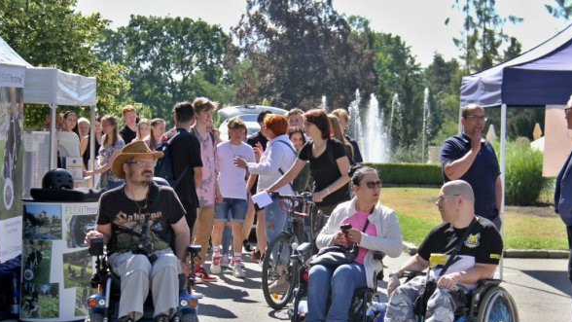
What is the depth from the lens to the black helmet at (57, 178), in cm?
939.8
